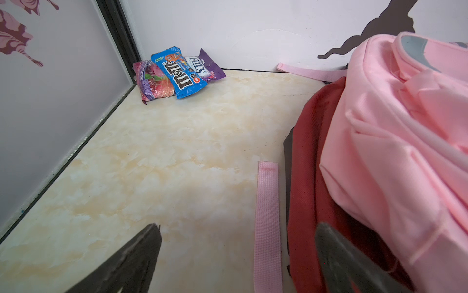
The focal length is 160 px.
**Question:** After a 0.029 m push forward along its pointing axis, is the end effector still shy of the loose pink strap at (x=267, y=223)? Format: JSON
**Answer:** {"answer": true}

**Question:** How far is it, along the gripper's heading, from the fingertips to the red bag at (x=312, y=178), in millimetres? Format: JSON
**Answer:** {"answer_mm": 56}

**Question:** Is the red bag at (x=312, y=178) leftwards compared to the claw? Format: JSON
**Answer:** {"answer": false}

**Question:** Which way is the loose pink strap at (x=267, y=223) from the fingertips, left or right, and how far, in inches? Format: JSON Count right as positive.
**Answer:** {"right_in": 1.4}

